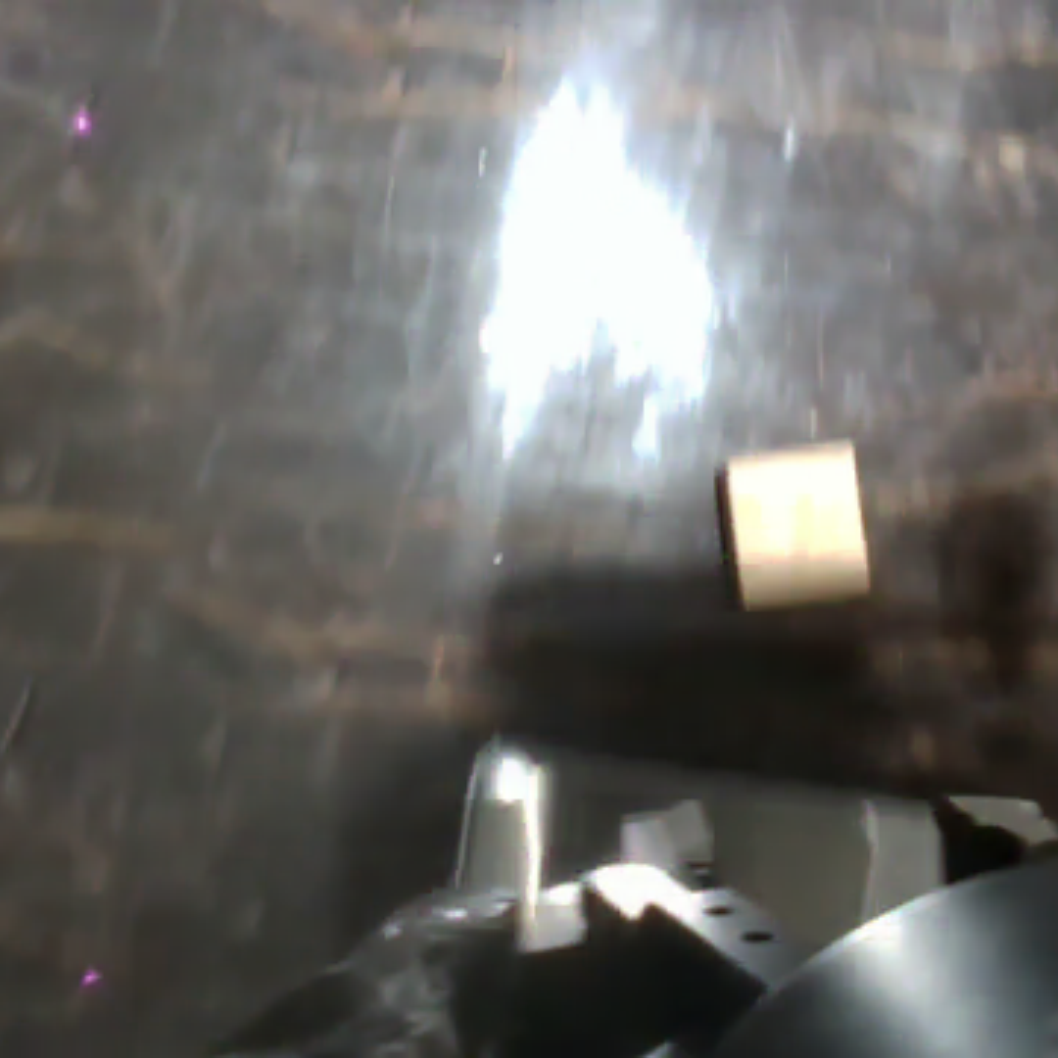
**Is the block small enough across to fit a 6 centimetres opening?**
yep

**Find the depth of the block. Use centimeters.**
Around 31.4 centimetres.

